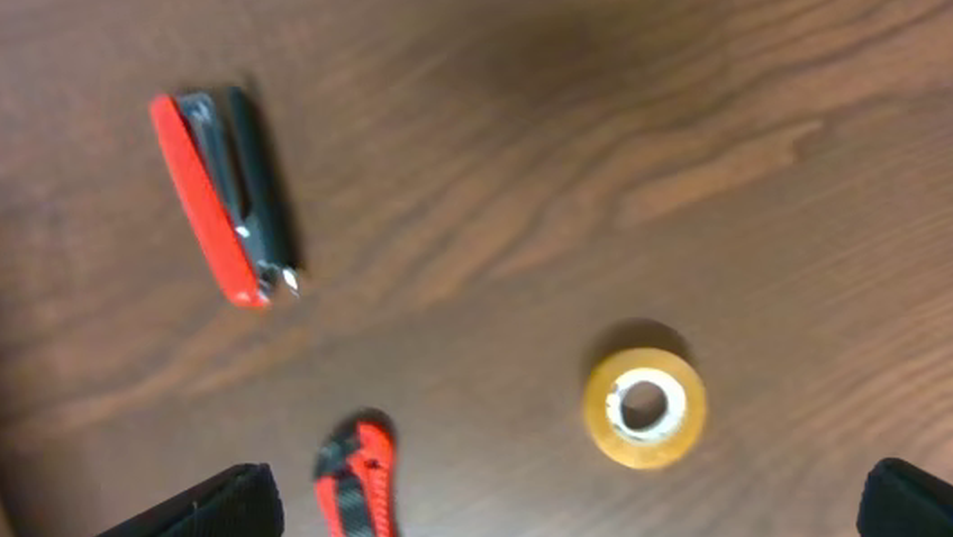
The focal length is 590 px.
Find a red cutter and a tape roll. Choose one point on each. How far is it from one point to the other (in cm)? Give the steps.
Red cutter: pixel (355, 455), depth ≈ 26.6 cm
Tape roll: pixel (647, 447), depth ≈ 26.7 cm
Difference in the image plane ≈ 13.3 cm
Depth difference = 26.7 - 26.6 = 0.1 cm
Straight-line distance = √(difference in the image plane² + depth difference²) = √(13.3² + 0.1²) = 13.3 cm
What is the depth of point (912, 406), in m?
0.295
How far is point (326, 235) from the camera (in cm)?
28.3
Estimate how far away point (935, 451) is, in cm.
29.3
